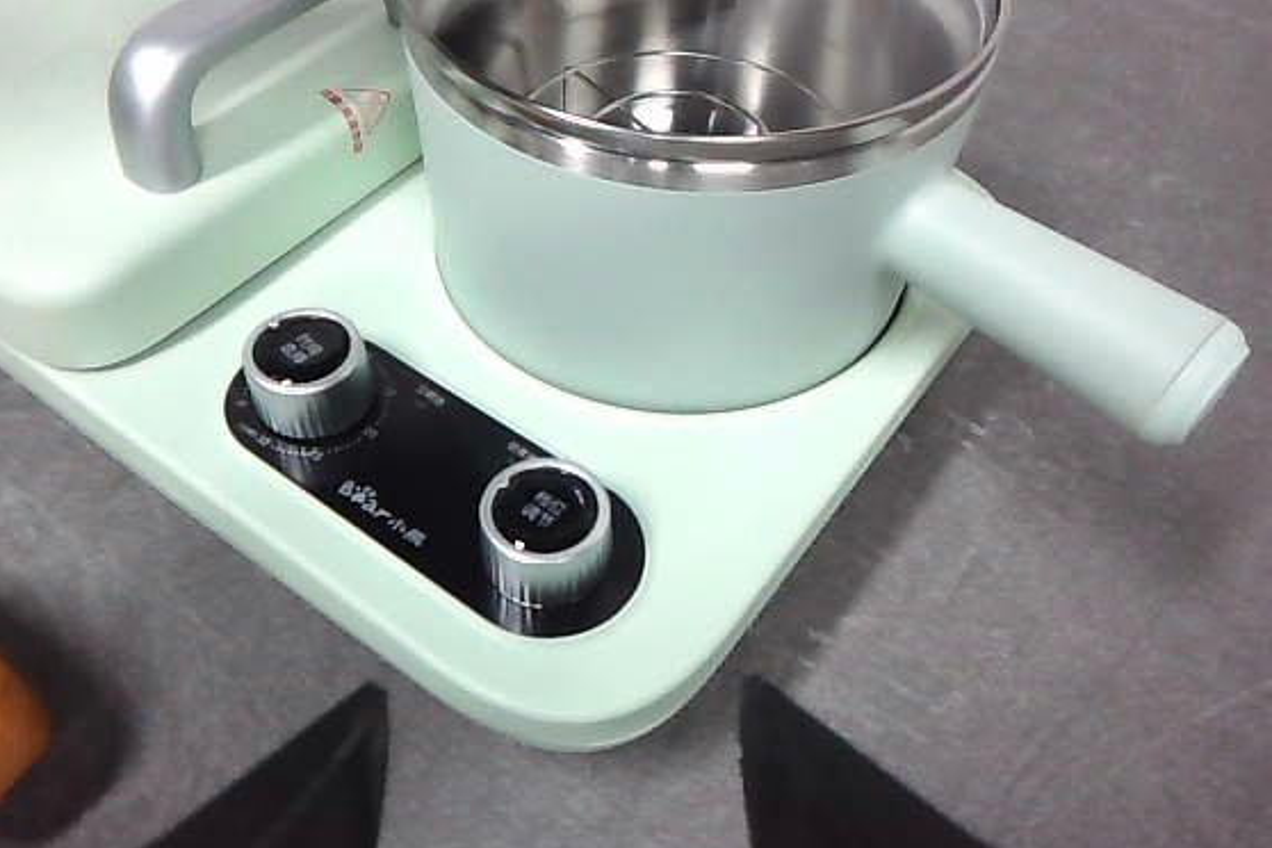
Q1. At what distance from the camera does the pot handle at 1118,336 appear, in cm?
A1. 23.1 centimeters

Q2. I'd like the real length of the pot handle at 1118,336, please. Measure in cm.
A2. 8.1 centimeters

